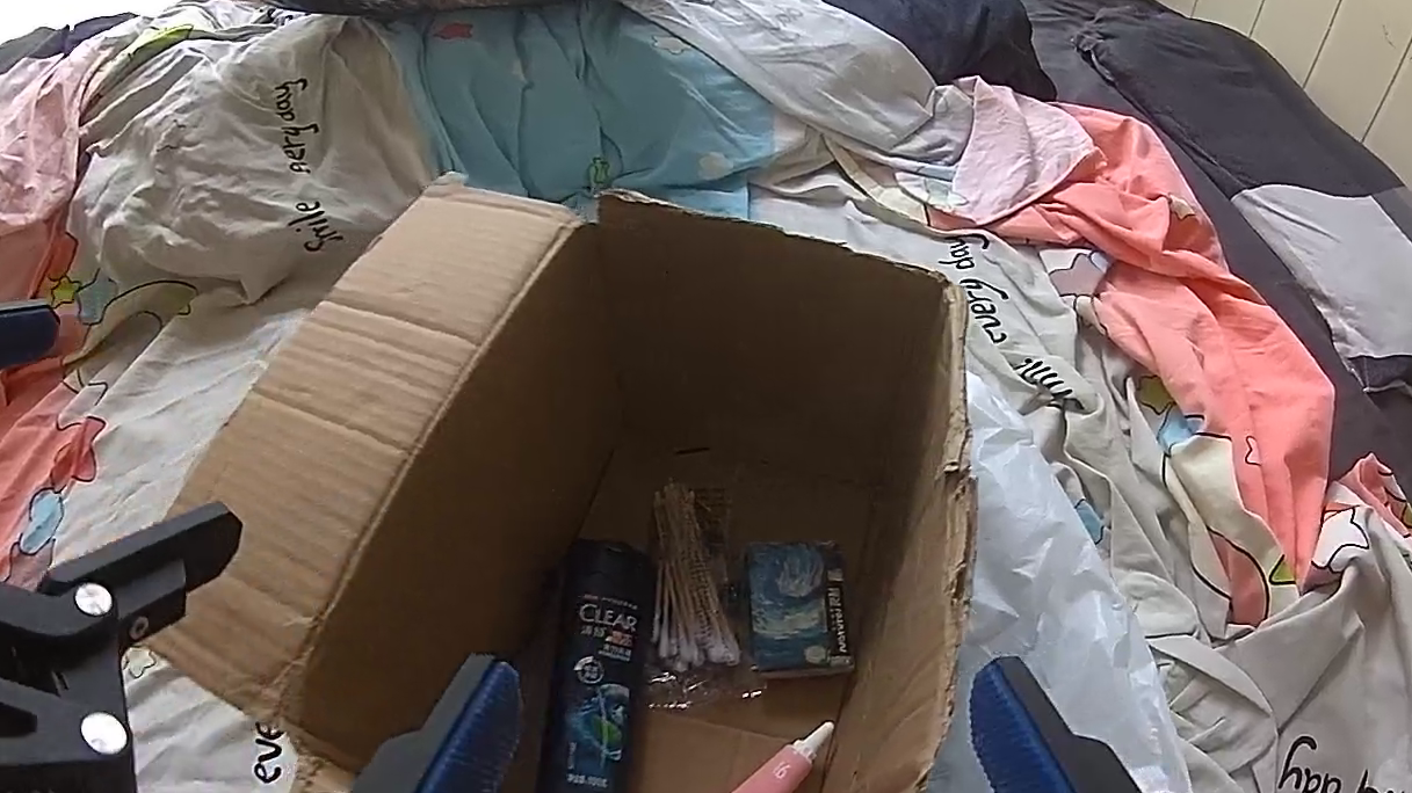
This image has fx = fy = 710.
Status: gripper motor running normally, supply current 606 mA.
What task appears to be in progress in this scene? Small personal items appear to be being placed into or taken out of a box.
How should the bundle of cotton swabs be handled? Gently, without bending the thin sticks
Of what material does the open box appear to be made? Brown corrugated cardboard
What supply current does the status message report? The reported supply current is 606 mA.
Let me know the depth of the starry-night tissue pack at column 798, row 610. Roughly 32.2 cm.
The starry-night tissue pack at column 798, row 610 width? Probably around 4.4 cm.
Estimate depth: the pink tube at column 761, row 790. Looks like 28.6 cm.
